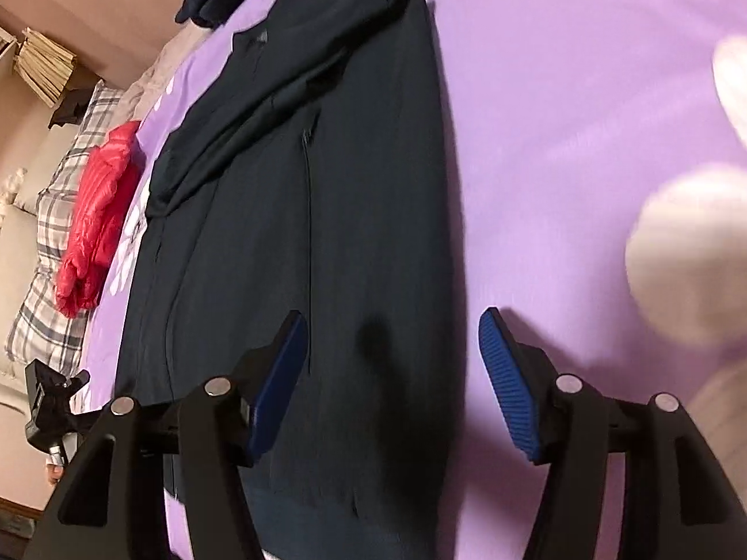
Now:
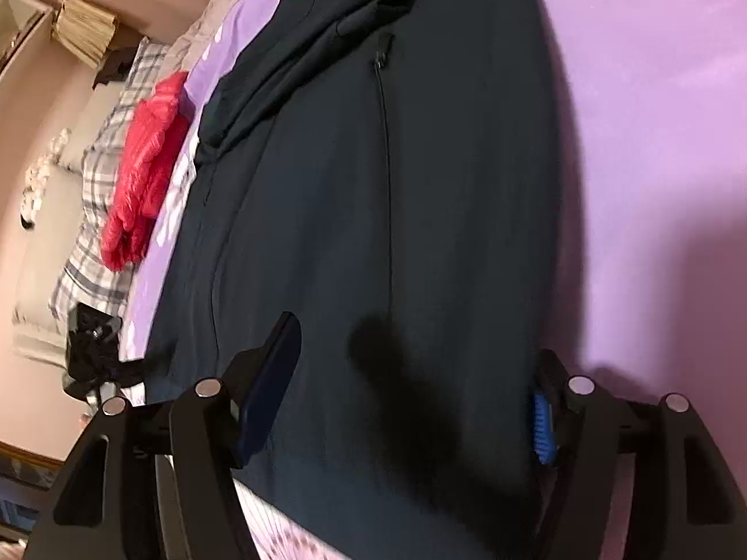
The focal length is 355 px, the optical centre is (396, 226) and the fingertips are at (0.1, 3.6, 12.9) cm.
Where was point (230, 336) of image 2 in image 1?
[183, 381]
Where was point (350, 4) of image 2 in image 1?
[285, 76]
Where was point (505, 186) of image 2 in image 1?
[396, 255]
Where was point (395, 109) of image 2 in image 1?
[317, 182]
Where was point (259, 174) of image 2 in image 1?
[203, 233]
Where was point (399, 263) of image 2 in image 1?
[315, 320]
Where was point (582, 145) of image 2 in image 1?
[464, 218]
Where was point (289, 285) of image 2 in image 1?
[231, 336]
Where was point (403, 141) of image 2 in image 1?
[319, 213]
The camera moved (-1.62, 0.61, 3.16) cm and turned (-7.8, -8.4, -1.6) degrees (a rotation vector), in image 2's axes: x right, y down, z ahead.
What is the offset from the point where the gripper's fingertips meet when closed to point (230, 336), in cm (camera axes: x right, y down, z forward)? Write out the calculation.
In image 1: (183, 381)
Lens distortion: too large to triangulate
Depth ≈ 22.2 cm
Right of the camera ≈ -11.7 cm
Down from the camera ≈ 7.8 cm
Offset = (right, down, depth) - fingertips = (-11.7, 7.8, 22.2) - (0.1, 3.6, 12.9) = (-11.8, 4.2, 9.3) cm
Is that point where the fingertips would close? no
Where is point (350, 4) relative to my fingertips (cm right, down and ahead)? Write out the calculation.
In image 1: (285, 76)
Lens distortion: too large to triangulate
Depth ≈ 25.0 cm
Right of the camera ≈ -3.8 cm
Down from the camera ≈ -18.3 cm
Offset = (right, down, depth) - fingertips = (-3.8, -18.3, 25.0) - (0.1, 3.6, 12.9) = (-3.9, -21.9, 12.1) cm
Is that point where the fingertips would close? no
